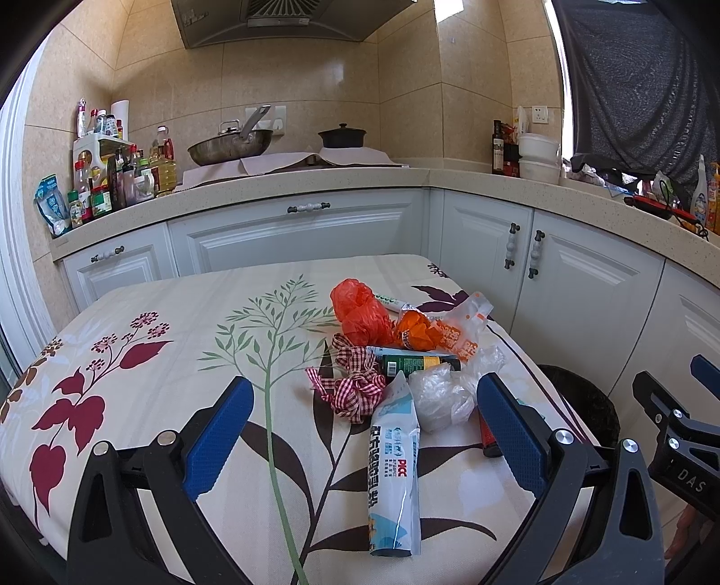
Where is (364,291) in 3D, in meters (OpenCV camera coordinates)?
(0.001, -0.012, 0.311)

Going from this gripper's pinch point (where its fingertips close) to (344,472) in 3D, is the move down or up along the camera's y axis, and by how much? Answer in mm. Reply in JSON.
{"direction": "down", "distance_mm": 80}

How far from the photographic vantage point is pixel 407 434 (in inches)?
6.54

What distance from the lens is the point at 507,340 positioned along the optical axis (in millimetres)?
285

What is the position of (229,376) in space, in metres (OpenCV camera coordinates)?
(-0.133, 0.074, 0.243)

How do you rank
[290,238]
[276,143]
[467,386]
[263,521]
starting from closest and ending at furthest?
[263,521] < [467,386] < [290,238] < [276,143]

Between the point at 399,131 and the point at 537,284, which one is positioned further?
the point at 399,131

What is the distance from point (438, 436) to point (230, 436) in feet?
0.50

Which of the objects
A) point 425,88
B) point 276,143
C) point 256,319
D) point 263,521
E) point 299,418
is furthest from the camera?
point 276,143

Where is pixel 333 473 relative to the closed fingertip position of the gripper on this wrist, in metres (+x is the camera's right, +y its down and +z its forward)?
(-0.020, 0.081, 0.029)

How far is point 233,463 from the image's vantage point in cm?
15.9

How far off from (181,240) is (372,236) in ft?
1.85

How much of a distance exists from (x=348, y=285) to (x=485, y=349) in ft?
0.53

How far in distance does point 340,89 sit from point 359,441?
1431mm

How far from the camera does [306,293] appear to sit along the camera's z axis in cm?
40.7

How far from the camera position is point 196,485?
0.06m

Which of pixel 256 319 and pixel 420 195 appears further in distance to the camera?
pixel 420 195

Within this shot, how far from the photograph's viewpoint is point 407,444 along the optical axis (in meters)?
0.16

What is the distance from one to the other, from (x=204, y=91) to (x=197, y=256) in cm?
86.3

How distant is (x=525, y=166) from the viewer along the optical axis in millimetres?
842

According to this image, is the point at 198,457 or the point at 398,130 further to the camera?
the point at 398,130

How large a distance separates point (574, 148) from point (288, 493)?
54.88 inches

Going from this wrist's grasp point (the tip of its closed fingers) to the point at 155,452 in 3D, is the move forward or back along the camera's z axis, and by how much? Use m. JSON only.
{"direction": "back", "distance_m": 0.076}

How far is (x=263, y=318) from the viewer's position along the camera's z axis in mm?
343

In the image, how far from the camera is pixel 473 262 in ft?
2.53

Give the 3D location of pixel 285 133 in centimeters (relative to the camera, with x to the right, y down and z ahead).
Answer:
(-35.4, -76.3, 105.1)

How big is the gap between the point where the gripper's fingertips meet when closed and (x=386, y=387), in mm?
87
